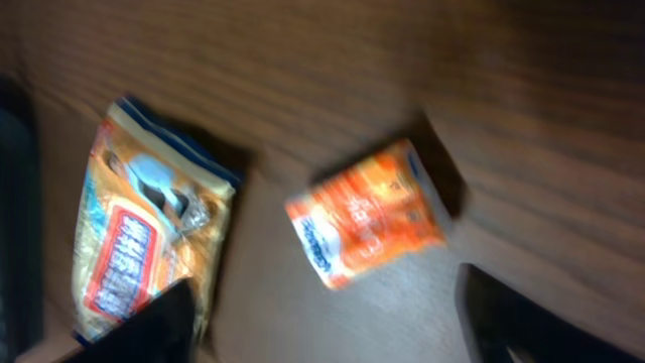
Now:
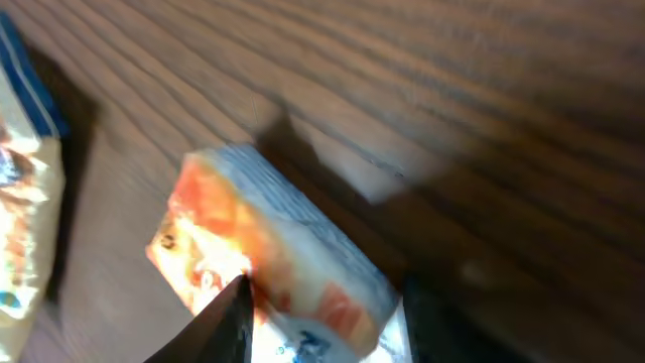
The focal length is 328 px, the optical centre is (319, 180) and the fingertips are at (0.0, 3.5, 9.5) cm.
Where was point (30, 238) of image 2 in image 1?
[205, 271]
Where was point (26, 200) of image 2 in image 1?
[207, 238]
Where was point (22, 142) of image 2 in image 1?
[218, 190]
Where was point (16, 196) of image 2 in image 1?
[200, 236]
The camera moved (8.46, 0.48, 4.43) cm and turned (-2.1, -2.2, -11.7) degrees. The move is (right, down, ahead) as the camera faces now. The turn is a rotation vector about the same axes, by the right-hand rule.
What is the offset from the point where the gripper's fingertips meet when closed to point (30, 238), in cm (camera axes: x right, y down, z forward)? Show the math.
Same point in image 1: (205, 271)
Lens distortion: small
Without the rotation = (205, 271) rotated by (2.1, 2.2, 11.7) degrees = (205, 234)
Shift in x = 205 - 30 = 175 px
Pixels from centre = 205 - 319 = -114 px
Depth = (focal length * move right - pixels from centre * move ahead) / shift = (328 * 8.46 - (-114) * 4.43) / 175 = (2774.88 - (-505.02)) / 175 = 3279.9 / 175 = 18.7 cm
Right of the camera: about -16.7 cm
Down from the camera: about 3.4 cm
Offset = (right, down, depth) - fingertips = (-16.7, 3.4, 18.7) - (0.0, 3.5, 9.5) = (-16.7, -0.1, 9.2) cm
Between the fingers? no
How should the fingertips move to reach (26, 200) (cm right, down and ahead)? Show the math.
Same point in image 1: (207, 238)
Lens distortion: small
Without the rotation = (207, 238) rotated by (2.1, 2.2, 11.7) degrees = (213, 203)
Shift in x = 213 - 26 = 187 px
Pixels from centre = 213 - 319 = -106 px
Depth = (focal length * move right - pixels from centre * move ahead) / shift = (328 * 8.46 - (-106) * 4.43) / 187 = (2774.88 - (-469.58)) / 187 = 3244.46 / 187 = 17.4 cm
Right of the camera: about -15.7 cm
Down from the camera: about 1.1 cm
Offset = (right, down, depth) - fingertips = (-15.7, 1.1, 17.4) - (0.0, 3.5, 9.5) = (-15.7, -2.4, 7.9) cm
Between the fingers? no
